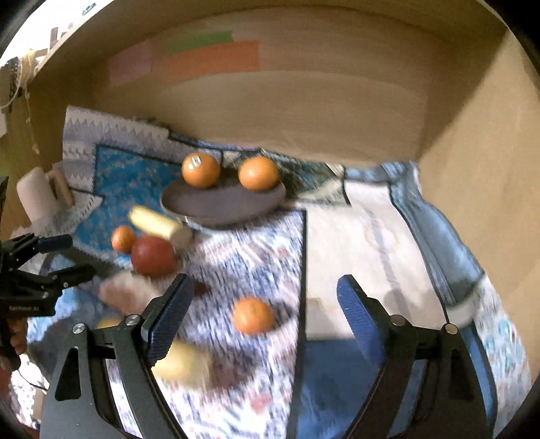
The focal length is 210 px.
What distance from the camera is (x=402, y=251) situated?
228 mm

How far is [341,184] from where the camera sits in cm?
36.3

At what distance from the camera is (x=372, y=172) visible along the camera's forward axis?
326 mm

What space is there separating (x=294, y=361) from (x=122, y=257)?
23.8cm

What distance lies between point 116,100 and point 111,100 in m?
0.022

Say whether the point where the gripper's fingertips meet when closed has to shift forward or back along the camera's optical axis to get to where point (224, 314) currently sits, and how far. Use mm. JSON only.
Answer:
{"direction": "forward", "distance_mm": 44}

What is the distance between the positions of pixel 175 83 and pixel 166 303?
1.389 feet

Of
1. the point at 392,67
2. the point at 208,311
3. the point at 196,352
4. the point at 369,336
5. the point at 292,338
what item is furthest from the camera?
the point at 392,67

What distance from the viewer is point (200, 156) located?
1.061 feet

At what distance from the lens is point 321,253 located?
0.773 feet

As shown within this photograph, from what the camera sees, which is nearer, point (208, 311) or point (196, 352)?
point (196, 352)

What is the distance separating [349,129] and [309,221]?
192 mm

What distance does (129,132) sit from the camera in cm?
29.2

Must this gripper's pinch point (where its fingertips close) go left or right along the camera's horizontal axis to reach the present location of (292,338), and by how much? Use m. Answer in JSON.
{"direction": "right", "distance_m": 0.022}

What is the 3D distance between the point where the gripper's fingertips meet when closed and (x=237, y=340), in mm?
69

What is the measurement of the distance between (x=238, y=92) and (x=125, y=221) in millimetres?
298

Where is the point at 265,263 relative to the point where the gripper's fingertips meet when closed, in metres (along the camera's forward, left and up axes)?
(0.095, 0.000, -0.006)

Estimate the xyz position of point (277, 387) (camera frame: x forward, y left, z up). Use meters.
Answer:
(0.117, -0.009, -0.118)

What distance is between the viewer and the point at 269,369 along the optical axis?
0.130 m

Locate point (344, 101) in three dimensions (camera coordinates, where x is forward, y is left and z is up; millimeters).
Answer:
(294, -137, 210)

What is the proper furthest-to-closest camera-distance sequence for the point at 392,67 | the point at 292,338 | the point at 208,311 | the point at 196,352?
the point at 392,67 > the point at 208,311 > the point at 292,338 > the point at 196,352

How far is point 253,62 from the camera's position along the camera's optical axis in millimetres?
282

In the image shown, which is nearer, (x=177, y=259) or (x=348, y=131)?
(x=177, y=259)

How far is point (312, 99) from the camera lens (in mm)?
307

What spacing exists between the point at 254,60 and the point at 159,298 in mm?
373

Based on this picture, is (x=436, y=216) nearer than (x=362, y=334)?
No

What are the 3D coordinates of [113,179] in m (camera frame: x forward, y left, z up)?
(0.334, 0.304, 0.089)
